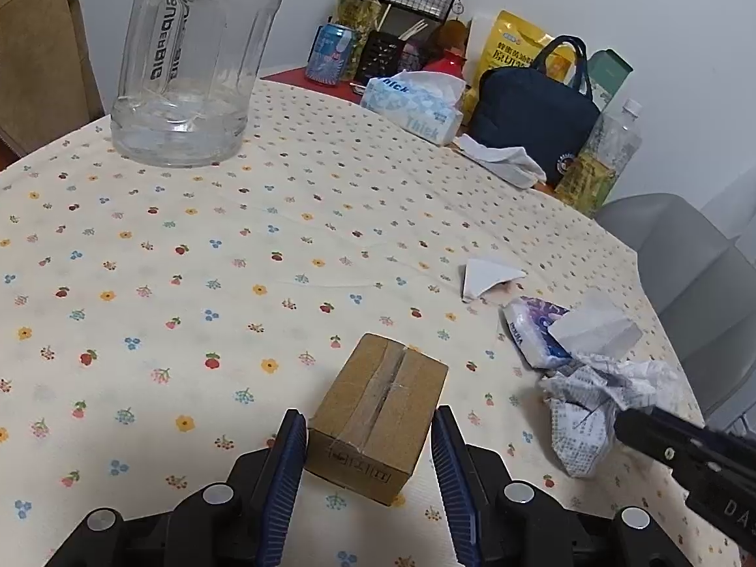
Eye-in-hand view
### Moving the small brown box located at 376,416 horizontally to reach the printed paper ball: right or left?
Right

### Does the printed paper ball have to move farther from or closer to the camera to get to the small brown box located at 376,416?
Closer

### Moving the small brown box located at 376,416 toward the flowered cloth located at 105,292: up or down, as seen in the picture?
Up

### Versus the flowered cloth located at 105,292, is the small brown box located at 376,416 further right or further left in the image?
Right

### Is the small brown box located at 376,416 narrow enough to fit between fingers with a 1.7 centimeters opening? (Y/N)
N

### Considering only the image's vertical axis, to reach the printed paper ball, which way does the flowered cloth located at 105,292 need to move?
Down

